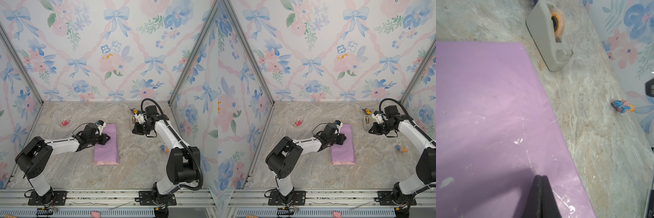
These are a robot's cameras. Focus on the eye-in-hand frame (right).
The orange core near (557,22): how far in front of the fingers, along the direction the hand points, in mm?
220 millimeters
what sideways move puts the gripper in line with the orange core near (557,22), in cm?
3.3 centimeters to the right
